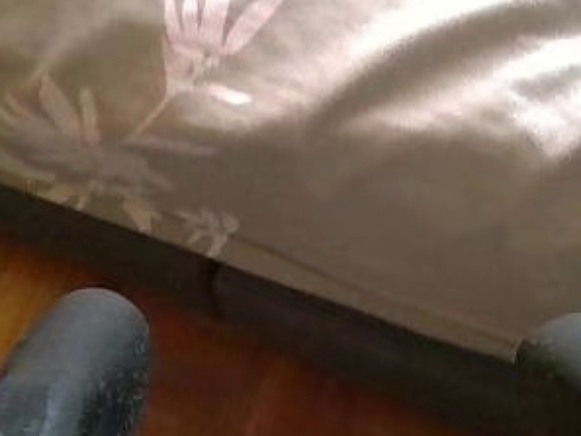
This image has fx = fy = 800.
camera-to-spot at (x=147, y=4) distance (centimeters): 34
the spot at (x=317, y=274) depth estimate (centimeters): 45
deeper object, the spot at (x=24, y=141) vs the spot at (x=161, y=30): spot at (x=24, y=141)
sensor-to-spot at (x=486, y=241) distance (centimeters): 34
